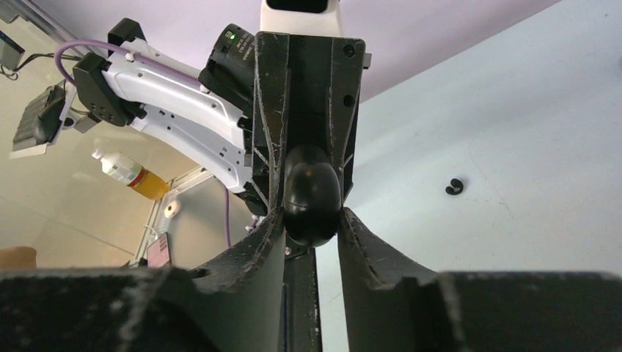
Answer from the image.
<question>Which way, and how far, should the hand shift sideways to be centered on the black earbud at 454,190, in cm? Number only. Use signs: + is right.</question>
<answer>21.8</answer>
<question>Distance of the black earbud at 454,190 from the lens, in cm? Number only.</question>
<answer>48.7</answer>
